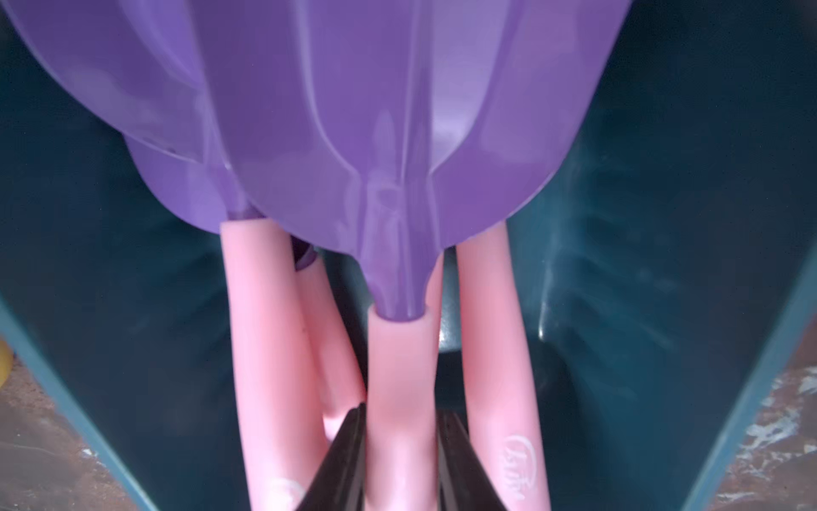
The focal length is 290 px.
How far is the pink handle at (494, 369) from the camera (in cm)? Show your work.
Real size: about 2.2 cm
Endpoints: (463, 373), (530, 365)
Size in pixels = sqrt((530 - 463)^2 + (373 - 365)^2) = 67 px
Distance = focal length * real size / size in pixels = 290 * 2.2 / 67 = 9.5 cm
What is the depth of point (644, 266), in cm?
8.3
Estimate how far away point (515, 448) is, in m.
0.09
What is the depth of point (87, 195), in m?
0.08
